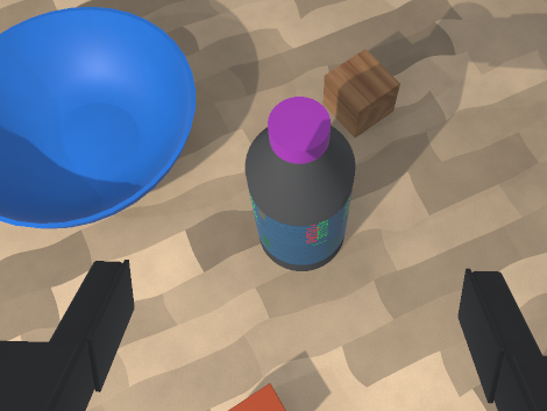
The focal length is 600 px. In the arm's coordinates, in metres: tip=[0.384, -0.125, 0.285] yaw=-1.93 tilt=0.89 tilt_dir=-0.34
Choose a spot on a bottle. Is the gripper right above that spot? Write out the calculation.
Bottle: pixel (300, 185)
Going straight down, the gripper lands at: (301, 375)
Error right in the picture ≈ -0.002 m
Error up in the picture ≈ 0.075 m
Picture right, in the arm's axes = (cos(yaw), sin(yaw)) = (cos(-1.93), sin(-1.93)) = (-0.352, -0.936)
Picture up, in the arm's axes = (-sin(yaw), cos(yaw)) = (0.936, -0.352)
Move = error right * picture right + error up * picture up = -0.002 * (-0.352, -0.936) + 0.075 * (0.936, -0.352) = (0.071, -0.025) m
New position = tip + move = (0.384, -0.125) + (0.071, -0.025) = (0.455, -0.150) m
Distance to move = sqrt(0.071^2 + (-0.025)^2) = 0.075 m
Lined up (within 0.02 m)? 0.075 >= 0.02, so no
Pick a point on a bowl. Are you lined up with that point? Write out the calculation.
Bowl: pixel (66, 118)
Going straight down, the gripper lands at: (301, 375)
Error right in the picture ≈ -0.182 m
Error up in the picture ≈ 0.180 m
Picture right, in the arm's axes = (cos(yaw), sin(yaw)) = (cos(-1.93), sin(-1.93)) = (-0.352, -0.936)
Picture up, in the arm's axes = (-sin(yaw), cos(yaw)) = (0.936, -0.352)
Move = error right * picture right + error up * picture up = -0.182 * (-0.352, -0.936) + 0.180 * (0.936, -0.352) = (0.233, 0.107) m
New position = tip + move = (0.384, -0.125) + (0.233, 0.107) = (0.617, -0.018) m
Distance to move = sqrt(0.233^2 + 0.107^2) = 0.256 m
Lined up (within 0.02 m)? 0.256 >= 0.02, so no
